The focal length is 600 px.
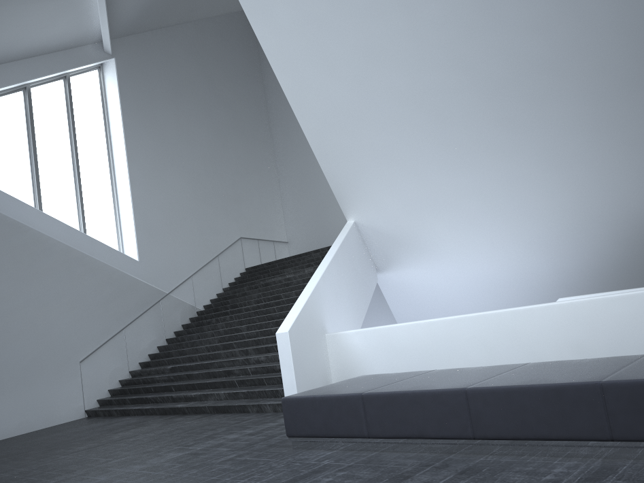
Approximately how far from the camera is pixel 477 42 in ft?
30.5

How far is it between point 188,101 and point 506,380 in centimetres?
1694

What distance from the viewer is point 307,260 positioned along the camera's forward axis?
714 inches

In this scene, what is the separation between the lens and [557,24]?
8.45 meters

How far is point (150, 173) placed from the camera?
17.6 metres

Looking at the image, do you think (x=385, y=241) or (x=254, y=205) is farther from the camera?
(x=254, y=205)

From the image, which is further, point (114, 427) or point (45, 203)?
point (45, 203)

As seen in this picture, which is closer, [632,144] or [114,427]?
[632,144]

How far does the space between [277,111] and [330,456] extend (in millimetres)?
20194

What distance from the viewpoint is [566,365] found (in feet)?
18.5

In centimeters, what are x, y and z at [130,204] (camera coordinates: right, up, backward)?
(-529, 102, -1668)

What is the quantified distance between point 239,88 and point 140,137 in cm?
675

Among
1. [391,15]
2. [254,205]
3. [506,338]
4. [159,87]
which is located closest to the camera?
[506,338]

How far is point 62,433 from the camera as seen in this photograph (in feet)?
37.4

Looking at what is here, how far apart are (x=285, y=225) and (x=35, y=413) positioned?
13.2 metres

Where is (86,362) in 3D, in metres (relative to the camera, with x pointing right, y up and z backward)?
(-5.55, -2.85, -14.20)

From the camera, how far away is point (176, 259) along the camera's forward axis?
58.6ft

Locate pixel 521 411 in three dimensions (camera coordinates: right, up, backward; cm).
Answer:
(162, -138, -487)

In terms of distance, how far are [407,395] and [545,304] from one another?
385 centimetres

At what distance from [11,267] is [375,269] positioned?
29.1ft

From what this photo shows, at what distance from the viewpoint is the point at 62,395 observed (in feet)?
44.1

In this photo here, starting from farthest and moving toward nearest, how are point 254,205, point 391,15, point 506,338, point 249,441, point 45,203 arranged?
1. point 254,205
2. point 45,203
3. point 391,15
4. point 506,338
5. point 249,441

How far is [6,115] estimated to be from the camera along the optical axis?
47.0ft
